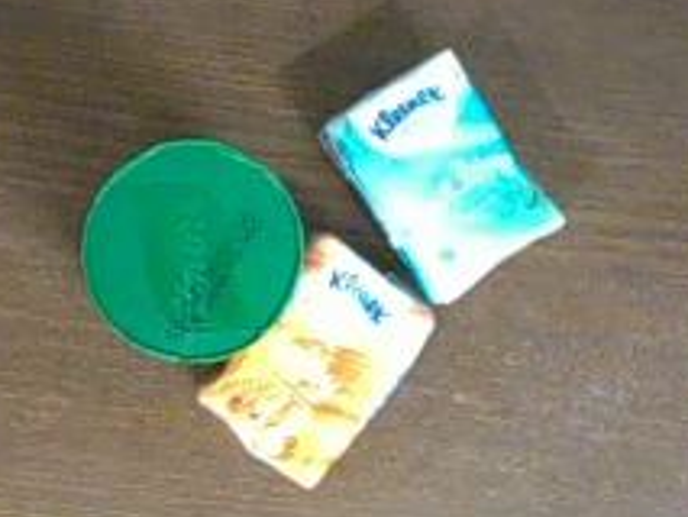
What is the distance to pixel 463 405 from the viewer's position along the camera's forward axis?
40.7 cm

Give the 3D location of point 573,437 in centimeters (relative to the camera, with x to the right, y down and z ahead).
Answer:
(8.2, 6.6, 41.4)

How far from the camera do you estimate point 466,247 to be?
37.6 cm

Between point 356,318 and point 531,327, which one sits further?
point 531,327

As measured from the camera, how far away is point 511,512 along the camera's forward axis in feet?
1.34

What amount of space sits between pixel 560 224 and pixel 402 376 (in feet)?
0.27

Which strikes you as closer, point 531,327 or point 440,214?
point 440,214

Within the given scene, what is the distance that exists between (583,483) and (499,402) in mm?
43

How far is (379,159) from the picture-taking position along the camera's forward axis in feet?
1.23

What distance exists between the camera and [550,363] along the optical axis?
1.355 ft

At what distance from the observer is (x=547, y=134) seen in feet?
1.36

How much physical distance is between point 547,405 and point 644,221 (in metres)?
0.08

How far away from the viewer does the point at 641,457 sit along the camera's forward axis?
0.42 metres

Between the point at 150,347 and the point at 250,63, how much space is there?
136 millimetres

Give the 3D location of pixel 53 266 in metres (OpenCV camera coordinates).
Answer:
(-0.108, 0.003, 0.380)

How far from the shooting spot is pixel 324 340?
1.218 ft

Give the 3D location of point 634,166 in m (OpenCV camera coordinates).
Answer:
(0.104, -0.034, 0.420)

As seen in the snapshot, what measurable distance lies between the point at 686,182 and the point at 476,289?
8.8 centimetres

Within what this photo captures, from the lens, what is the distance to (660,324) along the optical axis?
0.42 m

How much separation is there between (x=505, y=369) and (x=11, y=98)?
8.28 inches

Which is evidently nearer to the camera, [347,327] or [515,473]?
[347,327]
